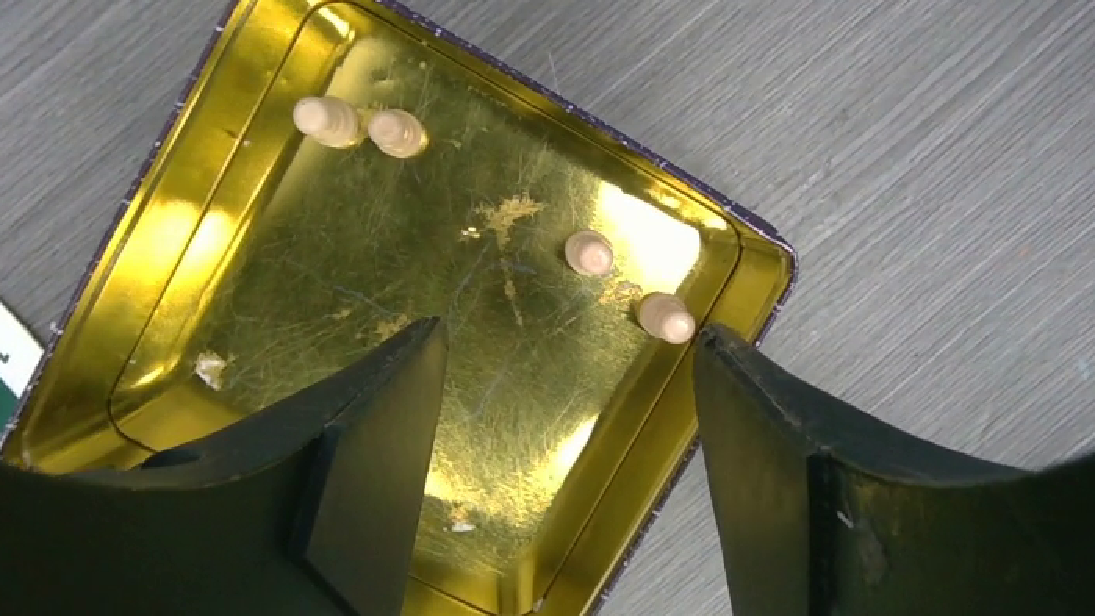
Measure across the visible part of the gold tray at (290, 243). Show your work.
Actual span: about 17.0 cm
Edges: (130, 193), (668, 481)
Apparent span = sqrt((668 - 130)^2 + (481 - 193)^2) = 610 px
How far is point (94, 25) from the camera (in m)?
0.22
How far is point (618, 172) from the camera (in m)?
0.23
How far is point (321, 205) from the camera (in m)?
0.23
